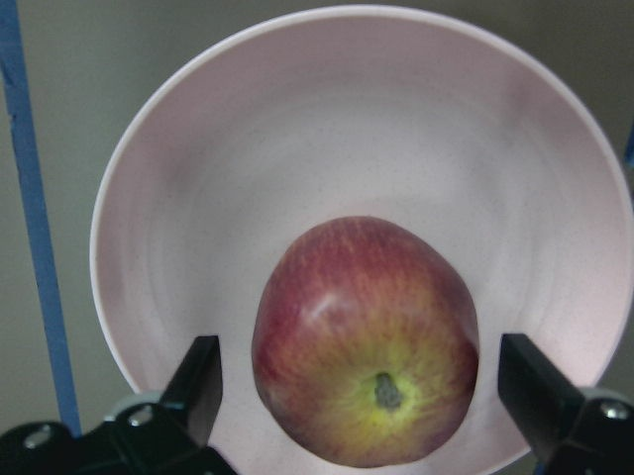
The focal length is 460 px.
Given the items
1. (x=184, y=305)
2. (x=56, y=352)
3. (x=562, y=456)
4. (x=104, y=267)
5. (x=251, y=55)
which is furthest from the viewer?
(x=56, y=352)

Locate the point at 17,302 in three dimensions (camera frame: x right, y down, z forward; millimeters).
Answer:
(-140, 30, 210)

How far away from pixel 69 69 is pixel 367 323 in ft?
0.479

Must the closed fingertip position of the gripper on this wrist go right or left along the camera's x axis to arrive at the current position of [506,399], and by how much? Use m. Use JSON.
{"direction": "right", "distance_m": 0.043}

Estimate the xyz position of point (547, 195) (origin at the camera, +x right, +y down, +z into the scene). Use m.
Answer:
(0.080, -0.015, 0.166)

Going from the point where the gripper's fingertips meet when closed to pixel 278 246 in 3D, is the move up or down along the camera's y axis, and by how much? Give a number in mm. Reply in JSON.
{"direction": "up", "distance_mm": 34}

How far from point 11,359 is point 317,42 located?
0.205 metres

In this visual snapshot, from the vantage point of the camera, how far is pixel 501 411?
19.4 centimetres

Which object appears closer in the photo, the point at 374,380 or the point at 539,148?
the point at 374,380

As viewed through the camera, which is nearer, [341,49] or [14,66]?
[341,49]

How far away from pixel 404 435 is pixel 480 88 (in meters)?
0.110

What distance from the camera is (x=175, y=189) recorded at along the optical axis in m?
0.173

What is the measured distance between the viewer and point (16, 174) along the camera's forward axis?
0.619 ft

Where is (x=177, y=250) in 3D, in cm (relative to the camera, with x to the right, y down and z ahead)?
(-5.8, 0.6, 18.4)

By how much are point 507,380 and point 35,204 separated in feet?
0.629

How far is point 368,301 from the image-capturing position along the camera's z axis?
125 mm

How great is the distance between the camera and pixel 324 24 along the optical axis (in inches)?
5.51

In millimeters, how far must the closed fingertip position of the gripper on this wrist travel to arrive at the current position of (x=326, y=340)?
39

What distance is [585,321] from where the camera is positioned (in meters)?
0.174

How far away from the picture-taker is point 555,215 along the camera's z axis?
169mm

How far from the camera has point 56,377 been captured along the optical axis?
223mm

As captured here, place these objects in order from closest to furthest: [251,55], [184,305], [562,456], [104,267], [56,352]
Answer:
[562,456], [251,55], [104,267], [184,305], [56,352]

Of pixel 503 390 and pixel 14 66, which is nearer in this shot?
pixel 503 390

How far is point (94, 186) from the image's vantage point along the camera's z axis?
0.619 ft

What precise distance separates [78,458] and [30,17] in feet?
0.512

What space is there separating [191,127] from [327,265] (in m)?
0.071

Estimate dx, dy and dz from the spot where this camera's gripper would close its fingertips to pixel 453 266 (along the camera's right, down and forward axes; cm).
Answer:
(3.9, -2.6, 2.4)
